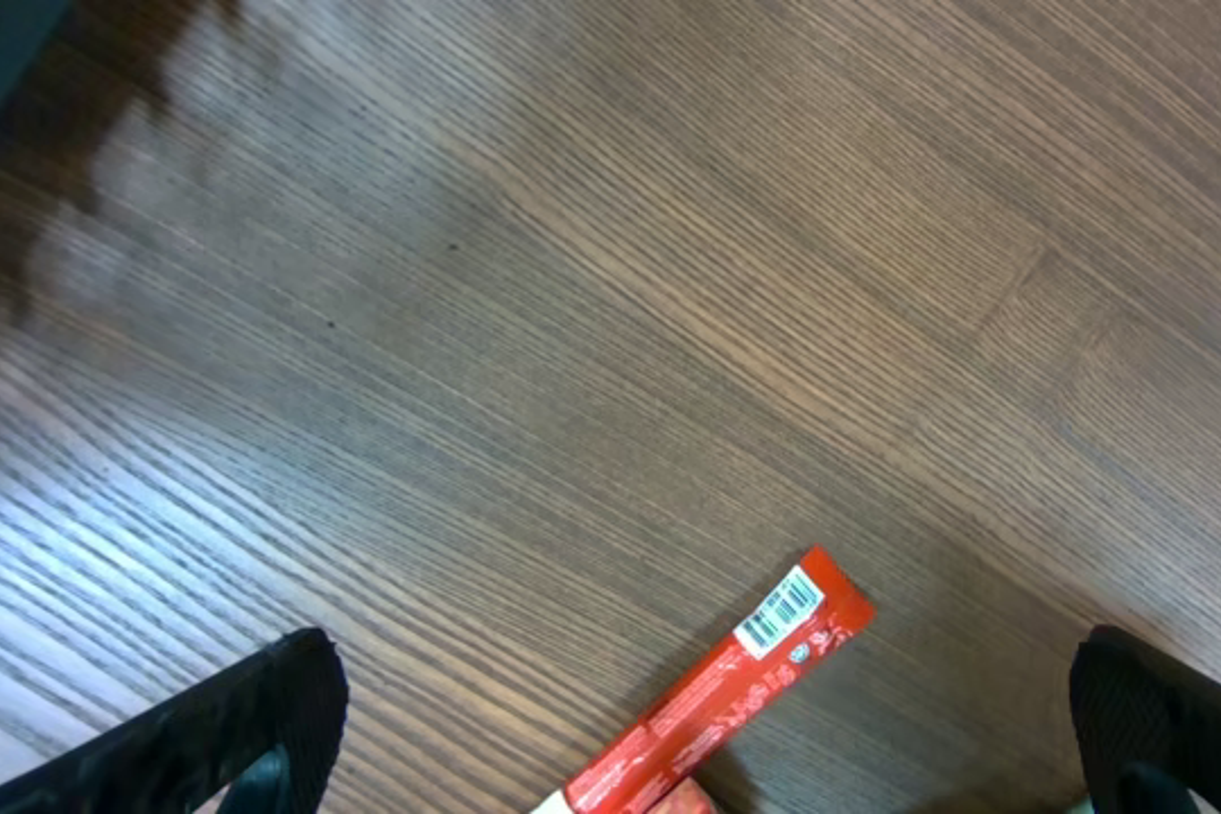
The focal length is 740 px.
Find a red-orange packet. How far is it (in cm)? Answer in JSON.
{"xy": [812, 611], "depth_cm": 25.7}
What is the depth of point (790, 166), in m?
0.242
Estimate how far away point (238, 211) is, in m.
0.226
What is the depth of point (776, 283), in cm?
24.7
